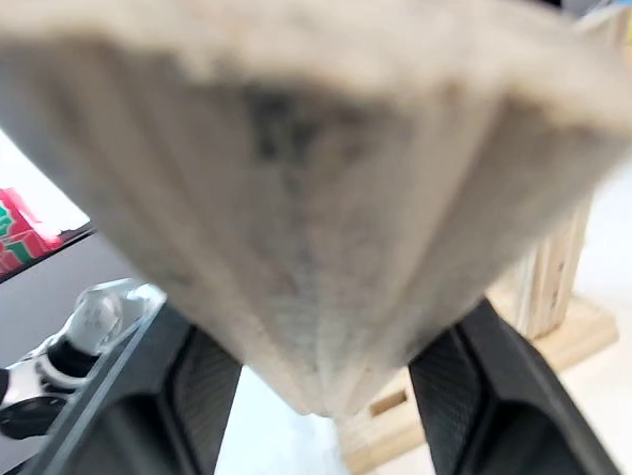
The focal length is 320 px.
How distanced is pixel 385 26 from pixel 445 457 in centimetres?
7.6

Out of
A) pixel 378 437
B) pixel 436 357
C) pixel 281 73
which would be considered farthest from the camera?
pixel 378 437

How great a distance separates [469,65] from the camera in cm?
3.6

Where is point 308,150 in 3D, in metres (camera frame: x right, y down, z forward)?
(-0.001, -0.010, 0.037)

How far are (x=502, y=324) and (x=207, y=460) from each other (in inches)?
2.54

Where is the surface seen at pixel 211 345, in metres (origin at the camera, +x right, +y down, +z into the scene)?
(-0.021, 0.022, 0.064)

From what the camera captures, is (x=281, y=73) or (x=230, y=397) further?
(x=230, y=397)

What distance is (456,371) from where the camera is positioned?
0.060 m

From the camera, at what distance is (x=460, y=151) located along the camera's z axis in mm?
38

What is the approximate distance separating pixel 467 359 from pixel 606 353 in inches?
11.41

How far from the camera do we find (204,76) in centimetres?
3.5

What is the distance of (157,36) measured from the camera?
0.118ft

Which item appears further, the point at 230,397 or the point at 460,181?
the point at 230,397

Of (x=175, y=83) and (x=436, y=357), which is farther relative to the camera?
(x=436, y=357)

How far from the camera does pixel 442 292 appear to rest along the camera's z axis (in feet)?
0.178

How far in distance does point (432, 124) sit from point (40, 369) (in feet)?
1.358

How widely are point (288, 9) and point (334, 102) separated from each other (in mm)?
13

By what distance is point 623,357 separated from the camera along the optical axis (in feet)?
0.796

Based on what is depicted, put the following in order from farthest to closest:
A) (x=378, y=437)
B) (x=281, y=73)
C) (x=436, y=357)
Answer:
(x=378, y=437) > (x=436, y=357) > (x=281, y=73)

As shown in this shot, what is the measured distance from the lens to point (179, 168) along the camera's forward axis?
0.040 m

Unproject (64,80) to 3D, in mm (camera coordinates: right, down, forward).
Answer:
(-28, -18, 37)

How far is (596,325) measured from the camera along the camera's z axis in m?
0.269

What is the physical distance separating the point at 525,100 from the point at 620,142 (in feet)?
0.042
